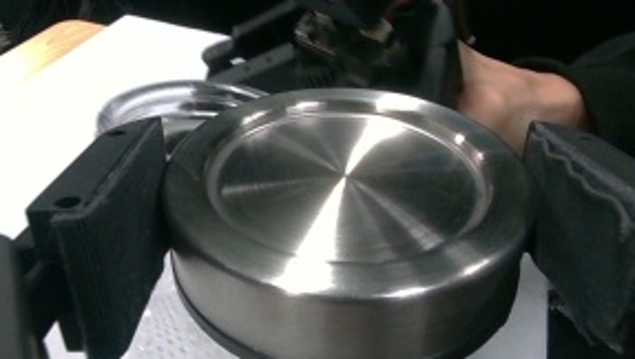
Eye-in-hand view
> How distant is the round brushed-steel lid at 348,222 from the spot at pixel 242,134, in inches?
1.6 in.
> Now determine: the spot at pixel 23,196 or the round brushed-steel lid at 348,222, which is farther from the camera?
The spot at pixel 23,196.
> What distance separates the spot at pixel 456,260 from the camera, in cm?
8.4 cm.
